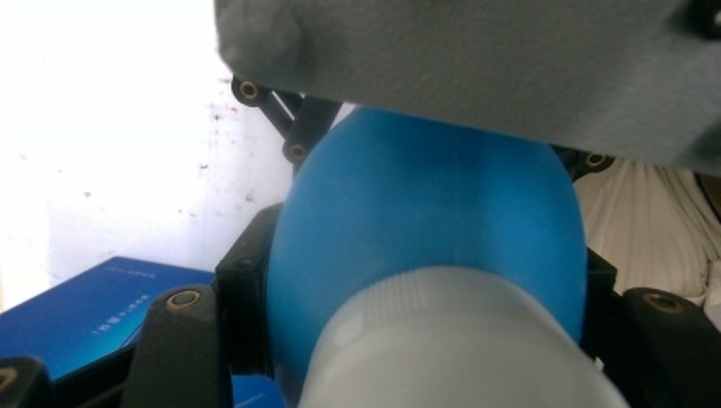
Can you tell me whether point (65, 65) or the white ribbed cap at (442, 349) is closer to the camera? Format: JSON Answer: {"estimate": "white ribbed cap at (442, 349)"}
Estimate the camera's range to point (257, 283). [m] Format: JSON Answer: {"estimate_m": 0.076}
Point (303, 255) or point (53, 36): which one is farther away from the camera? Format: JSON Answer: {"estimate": "point (53, 36)"}
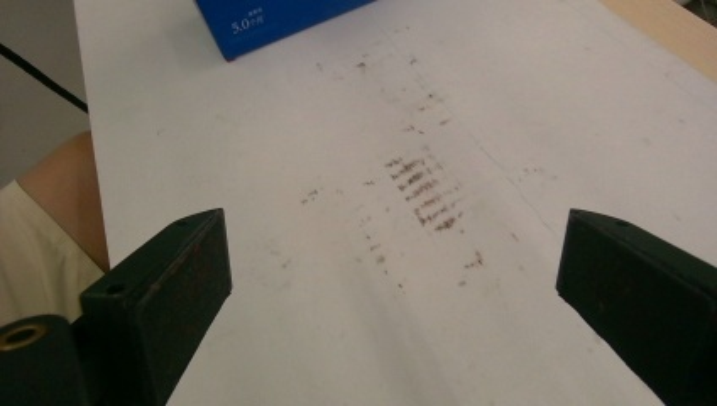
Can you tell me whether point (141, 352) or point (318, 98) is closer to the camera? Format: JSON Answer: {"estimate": "point (141, 352)"}
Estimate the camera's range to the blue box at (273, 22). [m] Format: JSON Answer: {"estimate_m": 0.363}
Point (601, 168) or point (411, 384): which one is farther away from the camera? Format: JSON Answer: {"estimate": "point (601, 168)"}
